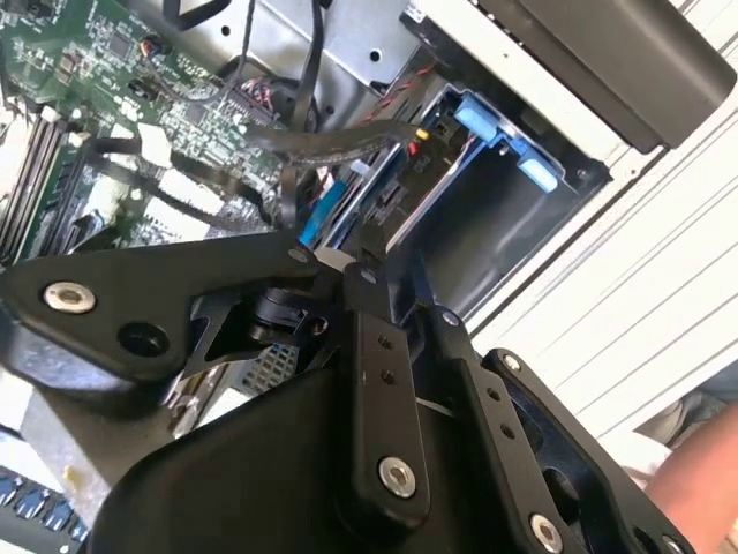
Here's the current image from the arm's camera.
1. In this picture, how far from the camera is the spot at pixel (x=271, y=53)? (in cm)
Roughly 29.6 centimetres.
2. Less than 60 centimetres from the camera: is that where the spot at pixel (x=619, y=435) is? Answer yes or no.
Yes.
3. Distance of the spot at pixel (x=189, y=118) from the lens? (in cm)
Roughly 30.5 centimetres.
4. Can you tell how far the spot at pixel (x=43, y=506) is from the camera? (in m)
Roughly 0.324 metres.
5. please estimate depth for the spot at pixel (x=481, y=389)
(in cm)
Roughly 9.1 centimetres.
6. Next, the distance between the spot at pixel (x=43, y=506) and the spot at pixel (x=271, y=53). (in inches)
Roughly 14.0 inches.
